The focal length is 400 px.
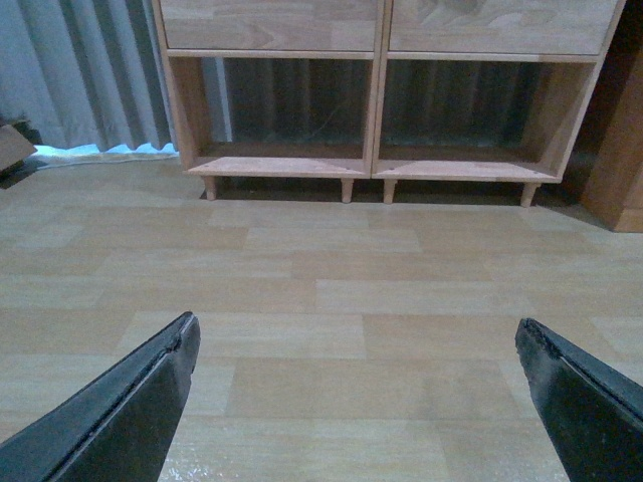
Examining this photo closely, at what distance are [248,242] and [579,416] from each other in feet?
3.442

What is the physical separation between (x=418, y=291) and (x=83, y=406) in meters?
0.916

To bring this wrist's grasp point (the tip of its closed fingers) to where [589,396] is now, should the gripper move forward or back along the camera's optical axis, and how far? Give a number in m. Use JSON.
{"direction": "back", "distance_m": 0.024}

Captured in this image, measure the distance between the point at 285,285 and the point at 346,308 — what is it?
15.7 cm

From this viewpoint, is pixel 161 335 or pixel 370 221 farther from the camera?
pixel 370 221

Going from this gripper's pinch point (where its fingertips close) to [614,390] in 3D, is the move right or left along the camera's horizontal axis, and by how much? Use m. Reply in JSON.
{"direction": "right", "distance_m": 0.046}

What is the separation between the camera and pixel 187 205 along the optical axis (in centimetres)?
128.7

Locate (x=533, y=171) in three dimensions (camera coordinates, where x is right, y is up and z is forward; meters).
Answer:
(0.737, 0.261, 1.379)

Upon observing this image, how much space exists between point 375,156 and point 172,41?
0.680m

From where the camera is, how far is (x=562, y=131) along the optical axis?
130.0cm

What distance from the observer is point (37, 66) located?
58.75 inches

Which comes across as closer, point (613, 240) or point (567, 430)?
point (567, 430)

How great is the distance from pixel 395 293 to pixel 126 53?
1.366 meters

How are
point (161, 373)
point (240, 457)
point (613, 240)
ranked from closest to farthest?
1. point (161, 373)
2. point (240, 457)
3. point (613, 240)

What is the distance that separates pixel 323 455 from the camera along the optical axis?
0.600 metres

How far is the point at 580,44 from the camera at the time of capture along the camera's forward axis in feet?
3.544

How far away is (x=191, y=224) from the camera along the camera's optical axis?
1182mm

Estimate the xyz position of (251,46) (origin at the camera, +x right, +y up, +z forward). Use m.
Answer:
(-0.190, 0.549, 1.094)

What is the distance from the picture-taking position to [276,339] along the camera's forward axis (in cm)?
79.8

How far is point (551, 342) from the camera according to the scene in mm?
90

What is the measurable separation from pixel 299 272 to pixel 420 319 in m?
0.310

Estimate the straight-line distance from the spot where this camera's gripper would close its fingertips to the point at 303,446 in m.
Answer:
0.583

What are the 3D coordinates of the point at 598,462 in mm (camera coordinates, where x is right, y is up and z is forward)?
(53, -41, 76)

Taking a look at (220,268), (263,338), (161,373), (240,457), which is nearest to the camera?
(161,373)

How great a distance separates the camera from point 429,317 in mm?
855

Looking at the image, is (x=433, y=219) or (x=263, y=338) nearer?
(x=263, y=338)

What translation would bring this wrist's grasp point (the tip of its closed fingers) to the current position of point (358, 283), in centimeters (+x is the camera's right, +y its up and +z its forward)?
(8.0, -6.7, 85.7)
